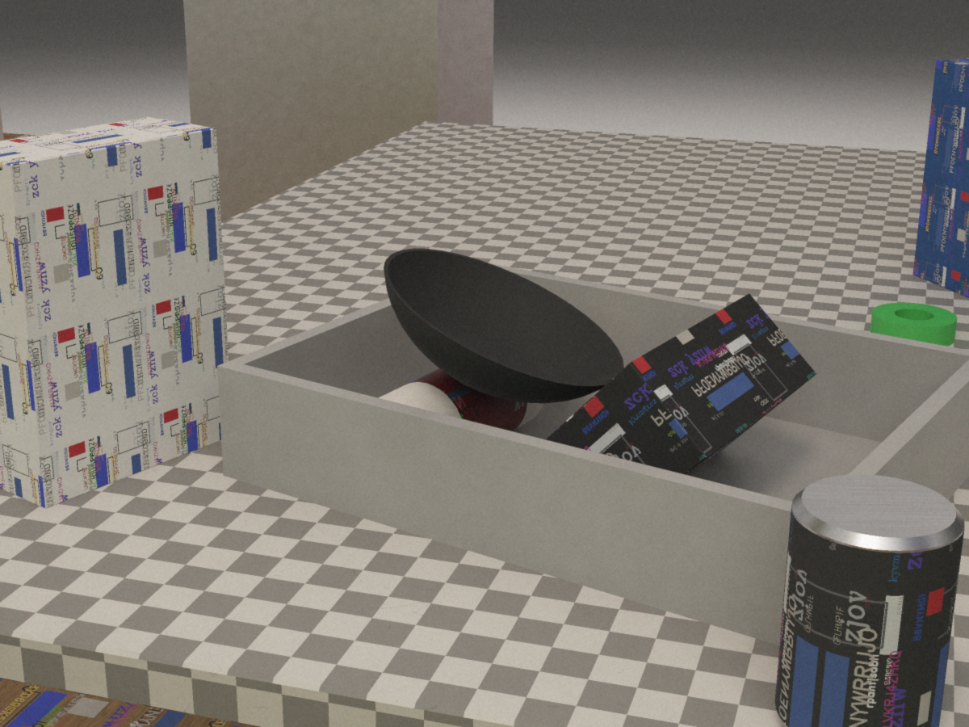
am i right that the box at 108,304 is further from camera than the can at 867,603
A. Yes B. No
A. Yes
Hey, which is nearer the camera, point 863,531 or point 712,477?
A. point 863,531 B. point 712,477
A. point 863,531
The can at 867,603 from the bowl at 497,328, distance?
A. 42.2cm B. 29.7cm
A. 42.2cm
Is the bowl at 497,328 more in the foreground than point 918,559?
A. No B. Yes
A. No
Please tell me the depth of point 825,201 as seen from the camera.
A. 169.1cm B. 1468.8cm C. 347.6cm D. 714.5cm
A. 169.1cm
Let me know the depth of point 681,499.
A. 74.6cm B. 19.5cm C. 38.1cm
A. 74.6cm
Compute the depth of point 866,268 in camera coordinates.
A. 141.6cm B. 241.9cm C. 48.5cm D. 82.9cm
A. 141.6cm
